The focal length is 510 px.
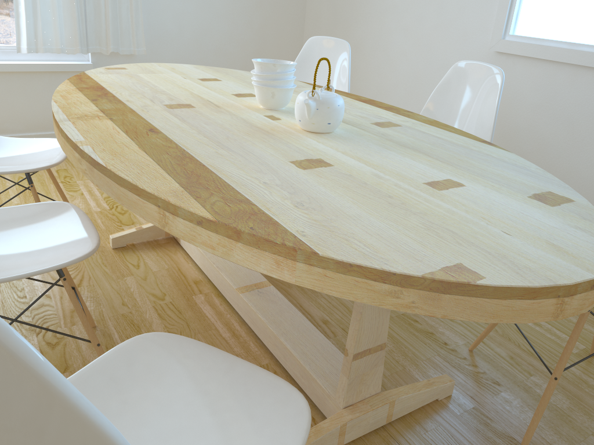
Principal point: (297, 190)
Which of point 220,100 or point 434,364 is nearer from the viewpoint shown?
point 434,364

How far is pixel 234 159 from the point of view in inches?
47.5

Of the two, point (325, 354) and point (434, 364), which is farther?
point (434, 364)

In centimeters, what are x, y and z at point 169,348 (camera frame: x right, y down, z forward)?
(-24, 29, 95)

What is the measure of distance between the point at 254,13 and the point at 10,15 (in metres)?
1.67

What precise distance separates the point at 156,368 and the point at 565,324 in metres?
1.68

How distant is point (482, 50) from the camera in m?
2.85

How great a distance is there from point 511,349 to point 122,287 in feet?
4.72

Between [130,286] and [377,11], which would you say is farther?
[377,11]

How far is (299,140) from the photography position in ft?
4.61

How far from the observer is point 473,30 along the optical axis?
289 cm

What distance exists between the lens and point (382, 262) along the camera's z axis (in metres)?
0.79

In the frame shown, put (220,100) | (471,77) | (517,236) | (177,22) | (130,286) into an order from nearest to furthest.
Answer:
(517,236) → (220,100) → (130,286) → (471,77) → (177,22)

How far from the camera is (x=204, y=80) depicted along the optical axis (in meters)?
2.15

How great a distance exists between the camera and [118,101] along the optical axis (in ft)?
5.44

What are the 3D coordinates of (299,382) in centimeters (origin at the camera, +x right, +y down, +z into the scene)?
(1, 57, 153)

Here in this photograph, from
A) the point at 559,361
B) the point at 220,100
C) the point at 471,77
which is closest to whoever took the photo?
the point at 559,361

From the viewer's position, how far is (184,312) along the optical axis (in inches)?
72.6

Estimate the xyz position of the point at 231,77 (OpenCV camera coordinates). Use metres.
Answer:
(-0.29, -0.50, 2.29)

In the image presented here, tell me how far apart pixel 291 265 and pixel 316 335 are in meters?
0.87

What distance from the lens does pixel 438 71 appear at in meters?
3.13

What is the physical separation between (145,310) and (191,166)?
91cm

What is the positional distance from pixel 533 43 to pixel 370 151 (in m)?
1.66
